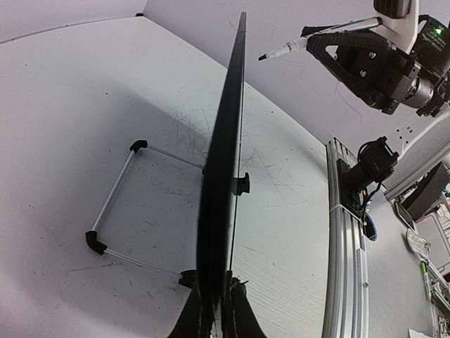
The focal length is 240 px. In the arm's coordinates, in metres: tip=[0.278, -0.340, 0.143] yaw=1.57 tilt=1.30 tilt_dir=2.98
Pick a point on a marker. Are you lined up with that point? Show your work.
Marker: at (291, 46)
Where the gripper would land if it went straight down: (144, 321)
Error right in the image ~ 0.030 m
Error up in the image ~ 0.170 m
Image right, in the arm's axes = (cos(yaw), sin(yaw)) = (cos(1.57), sin(1.57)) = (0.001, 1.000)
Image up, in the arm's axes = (-sin(yaw), cos(yaw)) = (-1.000, 0.001)
Move = error right * image right + error up * image up = 0.030 * (0.001, 1.000) + 0.170 * (-1.000, 0.001) = (-0.170, 0.030) m
Goal = tip + move = (0.278, -0.340) + (-0.170, 0.030) = (0.108, -0.310) m
Distance to move = sqrt((-0.170)**2 + 0.030**2) = 0.173 m
Lined up (within 0.02 m)? 0.173 >= 0.02, so no
